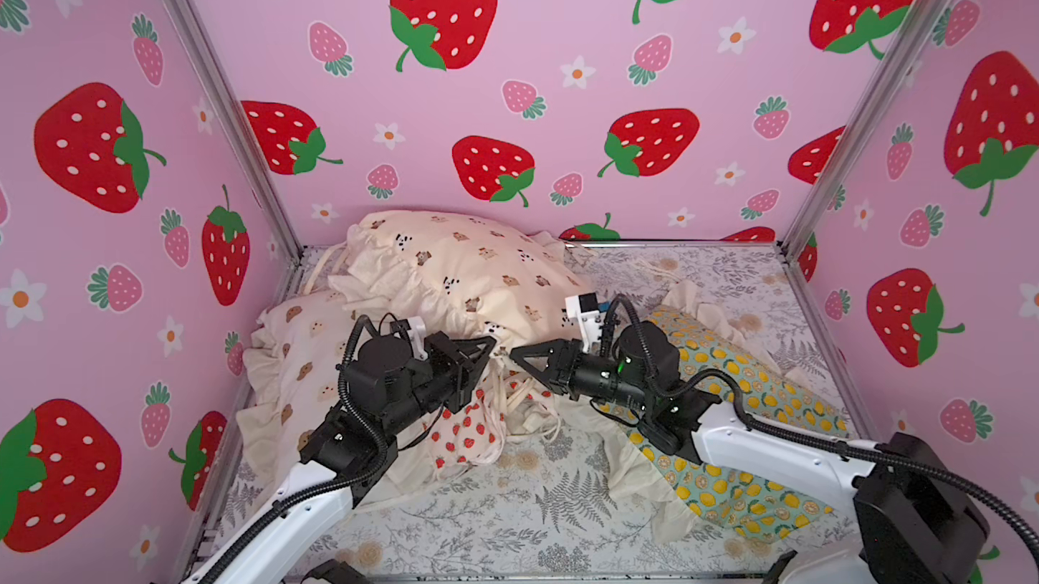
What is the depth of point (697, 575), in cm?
81.9
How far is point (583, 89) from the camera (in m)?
0.989
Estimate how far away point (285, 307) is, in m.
1.049
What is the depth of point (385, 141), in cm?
107.6
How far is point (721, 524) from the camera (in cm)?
80.9
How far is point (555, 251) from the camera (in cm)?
121.8
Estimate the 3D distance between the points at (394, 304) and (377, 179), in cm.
36.5
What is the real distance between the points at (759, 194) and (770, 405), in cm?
54.4
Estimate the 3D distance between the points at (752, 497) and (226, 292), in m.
0.991
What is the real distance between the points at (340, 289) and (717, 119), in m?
0.809
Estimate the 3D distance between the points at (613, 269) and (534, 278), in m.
0.363
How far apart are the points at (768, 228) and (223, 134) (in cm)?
119.6
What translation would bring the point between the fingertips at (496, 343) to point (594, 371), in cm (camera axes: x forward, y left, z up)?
-5.5, -13.1, -3.2
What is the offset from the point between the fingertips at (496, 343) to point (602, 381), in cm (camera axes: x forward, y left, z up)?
-6.1, -14.1, -4.4
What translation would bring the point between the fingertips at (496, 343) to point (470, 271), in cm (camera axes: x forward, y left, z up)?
12.0, 4.7, 10.9
